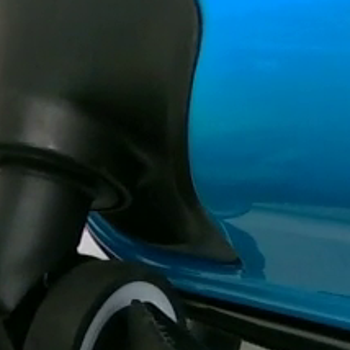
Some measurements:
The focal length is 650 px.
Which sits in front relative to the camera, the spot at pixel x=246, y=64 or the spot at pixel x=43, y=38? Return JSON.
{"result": "spot at pixel x=246, y=64"}
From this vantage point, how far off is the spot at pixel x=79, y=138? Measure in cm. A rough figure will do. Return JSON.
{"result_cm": 15}
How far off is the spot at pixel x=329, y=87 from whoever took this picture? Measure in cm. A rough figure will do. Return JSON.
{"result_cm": 13}
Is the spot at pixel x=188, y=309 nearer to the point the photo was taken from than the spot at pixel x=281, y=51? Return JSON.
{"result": false}
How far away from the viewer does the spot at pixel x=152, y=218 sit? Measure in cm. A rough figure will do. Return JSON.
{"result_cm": 18}
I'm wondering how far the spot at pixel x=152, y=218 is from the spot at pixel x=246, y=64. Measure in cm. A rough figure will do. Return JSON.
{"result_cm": 6}
